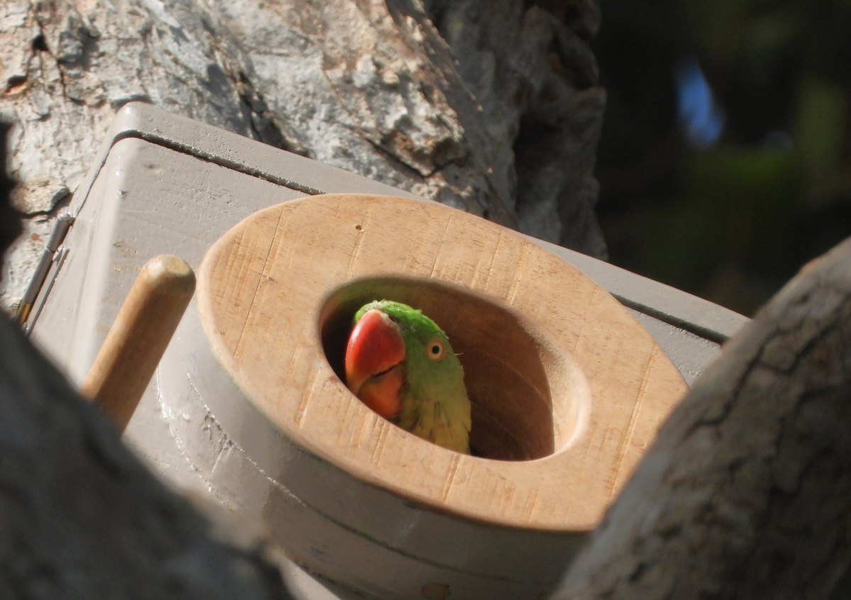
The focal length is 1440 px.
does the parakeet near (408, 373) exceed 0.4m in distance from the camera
yes
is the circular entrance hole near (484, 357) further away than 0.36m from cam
yes
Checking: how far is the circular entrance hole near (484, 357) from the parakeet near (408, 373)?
0.030m
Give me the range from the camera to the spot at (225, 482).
0.435m
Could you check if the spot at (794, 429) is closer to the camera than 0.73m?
yes
